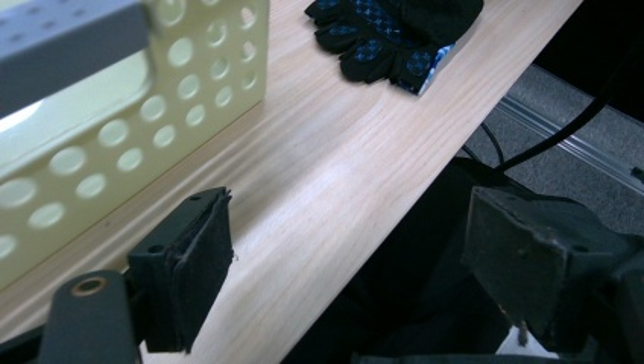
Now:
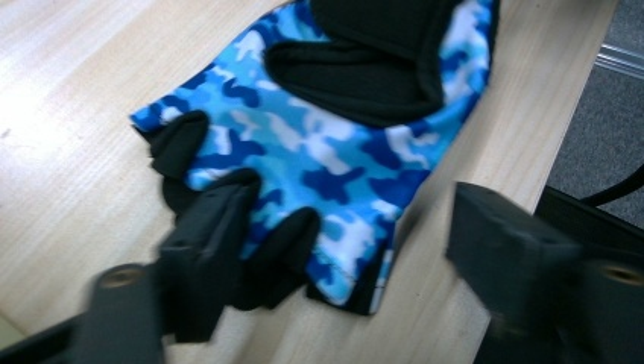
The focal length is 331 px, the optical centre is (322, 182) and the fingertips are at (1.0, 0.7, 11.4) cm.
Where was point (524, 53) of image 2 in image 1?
[500, 19]
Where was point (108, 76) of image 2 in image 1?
out of view
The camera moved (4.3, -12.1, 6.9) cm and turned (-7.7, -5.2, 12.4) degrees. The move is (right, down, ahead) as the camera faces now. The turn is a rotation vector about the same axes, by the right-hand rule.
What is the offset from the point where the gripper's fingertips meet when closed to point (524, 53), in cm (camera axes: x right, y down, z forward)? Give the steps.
Match in image 1: (500, 19)
Lens distortion: small
Corrected for the turn = (500, 19) rotated by (7.7, 5.2, -12.4) degrees = (508, -96)
Parallax in y = -96 - 53 = -149 px
Pixels from centre = -96 - 182 = -278 px
Depth = (focal length × move down - pixels from centre × move ahead) / parallax = (331 × (-12.1) - (-278) × 6.9) / (-149) = (-4005.1 - (-1918.2)) / (-149) = -2086.9 / (-149) = 14.0 cm
Right of the camera ≈ 8.7 cm
Down from the camera ≈ -5.5 cm
Offset = (right, down, depth) - fingertips = (8.7, -5.5, 14.0) - (1.0, 0.7, 11.4) = (7.7, -6.2, 2.6) cm
Would the fingertips close on that exact spot? no
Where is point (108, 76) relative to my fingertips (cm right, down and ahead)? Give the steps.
Match in image 1: out of view, so can't triangulate
Estimated depth ≈ 14.3 cm
Right of the camera = (x - centre x) × depth / focal length = (108 - 322) × 14.3 / 331 = -9.2 cm
Down from the camera = (y - centre y) × depth / focal length = (76 - 182) × 14.3 / 331 = -4.6 cm
Offset = (right, down, depth) - fingertips = (-9.2, -4.6, 14.3) - (1.0, 0.7, 11.4) = (-10.2, -5.3, 2.9) cm
Would the fingertips close on that exact spot? no
